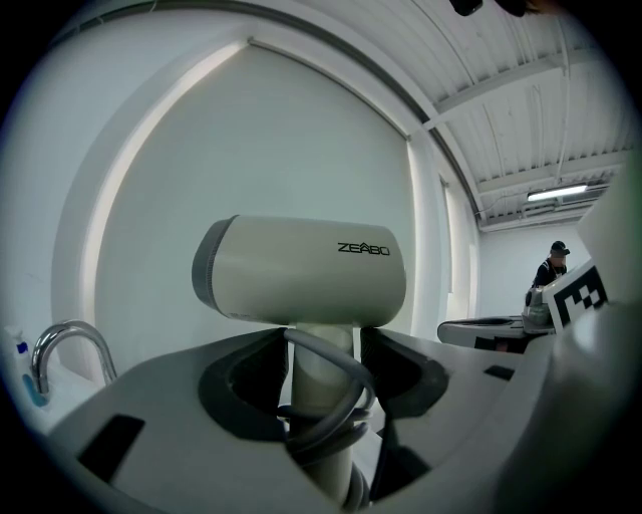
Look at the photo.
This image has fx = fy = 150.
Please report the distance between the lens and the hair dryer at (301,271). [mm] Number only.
69

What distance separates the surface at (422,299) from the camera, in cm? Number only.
88.5

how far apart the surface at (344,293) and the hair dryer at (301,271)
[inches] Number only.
0.9

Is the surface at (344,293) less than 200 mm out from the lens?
yep

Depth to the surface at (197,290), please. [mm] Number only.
72

